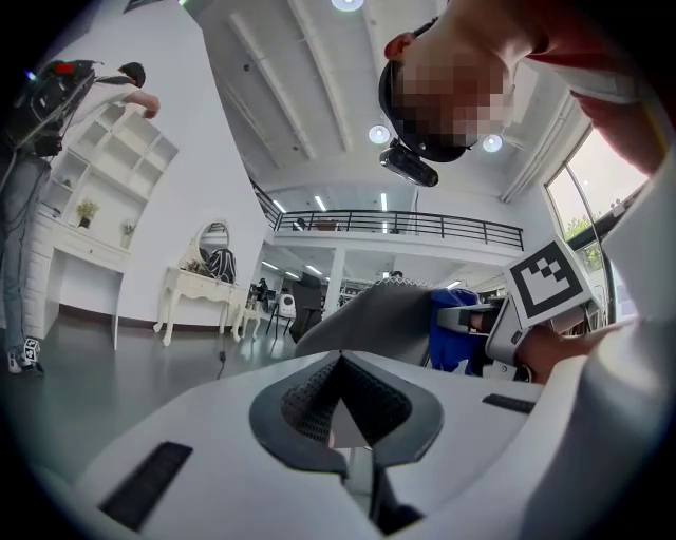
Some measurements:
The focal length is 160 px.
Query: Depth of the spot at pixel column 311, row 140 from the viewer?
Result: 4.99 m
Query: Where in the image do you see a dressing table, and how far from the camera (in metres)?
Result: column 201, row 291, 1.44 m
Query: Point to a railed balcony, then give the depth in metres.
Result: column 423, row 220, 4.11 m
